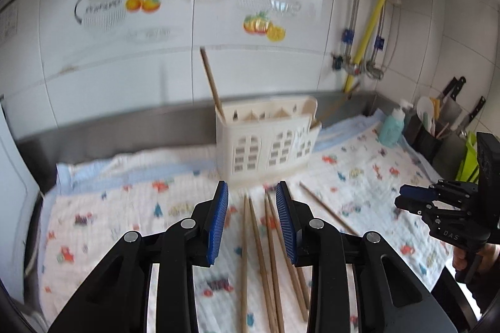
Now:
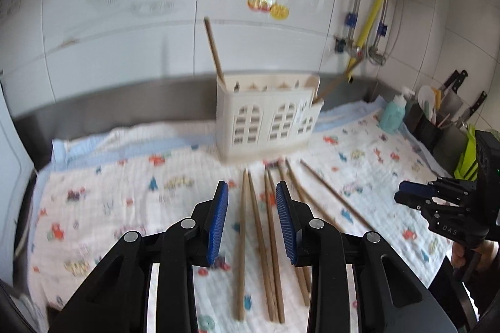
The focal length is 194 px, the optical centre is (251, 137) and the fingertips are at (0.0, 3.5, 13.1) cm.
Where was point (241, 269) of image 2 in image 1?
[243, 289]
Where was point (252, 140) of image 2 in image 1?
[252, 167]
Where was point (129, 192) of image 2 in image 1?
[135, 218]
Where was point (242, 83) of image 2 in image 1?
[240, 111]
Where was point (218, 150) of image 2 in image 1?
[219, 176]
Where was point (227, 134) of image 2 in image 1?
[228, 161]
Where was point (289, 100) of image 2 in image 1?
[287, 128]
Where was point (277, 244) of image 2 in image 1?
[277, 265]
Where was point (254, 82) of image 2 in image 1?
[252, 110]
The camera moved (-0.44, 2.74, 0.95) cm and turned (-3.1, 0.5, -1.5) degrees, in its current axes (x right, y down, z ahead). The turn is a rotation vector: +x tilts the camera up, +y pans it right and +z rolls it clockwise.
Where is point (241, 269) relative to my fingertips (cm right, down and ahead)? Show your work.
In image 1: (243, 289)
Lens distortion: too large to triangulate
Depth by eye ≈ 19.6 cm
Right of the camera ≈ -1.3 cm
Down from the camera ≈ 16.0 cm
From the fingertips = (right, down, depth) - fingertips = (-1.3, 16.0, 19.6) - (0.0, 3.5, 13.1) = (-1.3, 12.5, 6.5) cm
If I closed now, would that point be between the fingertips? no
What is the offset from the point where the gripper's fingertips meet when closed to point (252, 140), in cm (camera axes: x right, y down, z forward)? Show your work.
In image 1: (252, 167)
Lens distortion: small
Corrected for the turn = (252, 167) rotated by (3.1, -0.5, 1.5) degrees = (250, 156)
Disparity in y = 156 - 140 = 16 px
Pixels from centre = 156 - 137 = 19 px
Depth = (focal length × move down - pixels from centre × move ahead) / disparity = (194 × 2.74 - 19 × 0.95) / 16 = (531.56 - 18.05) / 16 = 513.51 / 16 = 32.1 cm
Right of the camera = (x - centre x) × depth / focal length = (252 - 251) × 32.1 / 194 = 0.2 cm
Down from the camera = (y - centre y) × depth / focal length = (140 - 137) × 32.1 / 194 = 0.5 cm
From the fingertips = (right, down, depth) - fingertips = (0.2, 0.5, 32.1) - (0.0, 3.5, 13.1) = (0.2, -3.0, 19.0) cm
If I closed now, would that point be between the fingertips? no
